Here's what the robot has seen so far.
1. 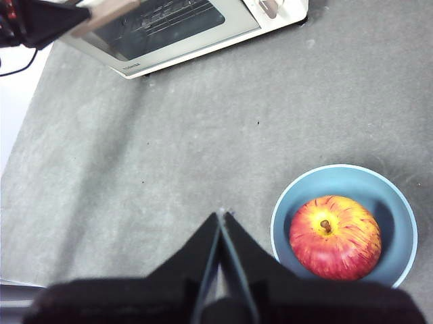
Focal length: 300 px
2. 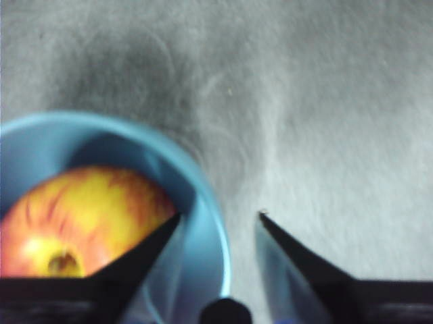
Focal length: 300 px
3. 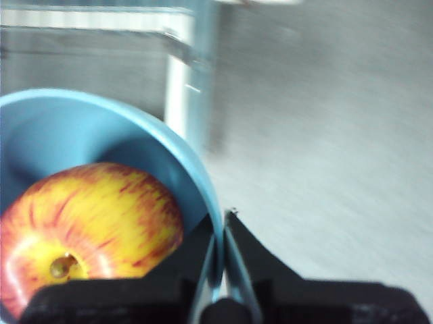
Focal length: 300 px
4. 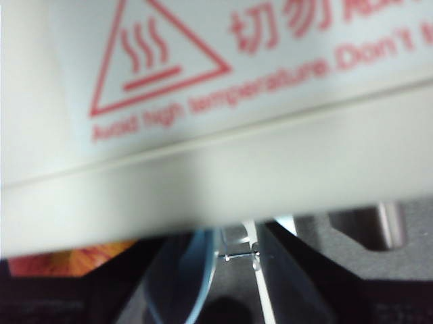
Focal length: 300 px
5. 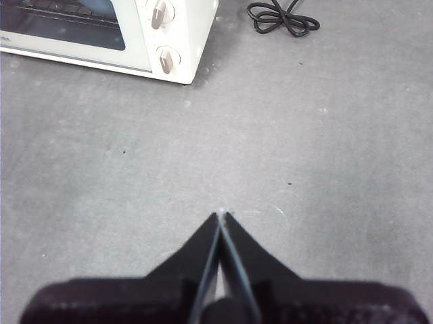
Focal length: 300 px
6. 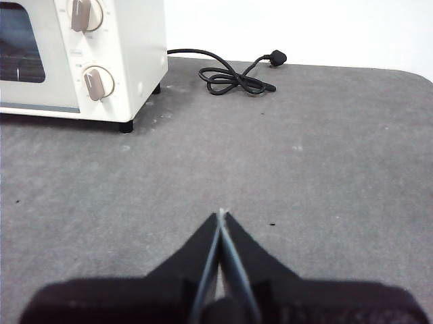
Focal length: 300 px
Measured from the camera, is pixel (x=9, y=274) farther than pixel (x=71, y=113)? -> no
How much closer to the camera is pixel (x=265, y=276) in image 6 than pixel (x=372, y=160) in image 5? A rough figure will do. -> 38 centimetres
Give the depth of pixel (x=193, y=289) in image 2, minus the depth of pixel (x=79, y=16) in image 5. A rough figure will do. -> -28 centimetres
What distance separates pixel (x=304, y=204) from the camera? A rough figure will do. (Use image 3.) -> 29 centimetres
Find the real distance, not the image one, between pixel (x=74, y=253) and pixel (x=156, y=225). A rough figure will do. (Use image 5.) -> 10 centimetres
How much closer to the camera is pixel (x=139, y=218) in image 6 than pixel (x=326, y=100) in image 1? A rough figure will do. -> 9 centimetres
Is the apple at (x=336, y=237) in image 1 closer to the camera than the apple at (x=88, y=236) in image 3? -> no
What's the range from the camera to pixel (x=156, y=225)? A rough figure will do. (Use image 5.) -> 40 centimetres
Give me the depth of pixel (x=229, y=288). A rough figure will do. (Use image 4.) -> 26 centimetres
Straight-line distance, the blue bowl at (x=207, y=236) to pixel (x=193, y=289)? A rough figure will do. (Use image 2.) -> 3 centimetres
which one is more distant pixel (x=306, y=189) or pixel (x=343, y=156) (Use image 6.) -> pixel (x=343, y=156)
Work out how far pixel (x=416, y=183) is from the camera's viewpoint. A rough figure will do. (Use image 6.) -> 35 centimetres
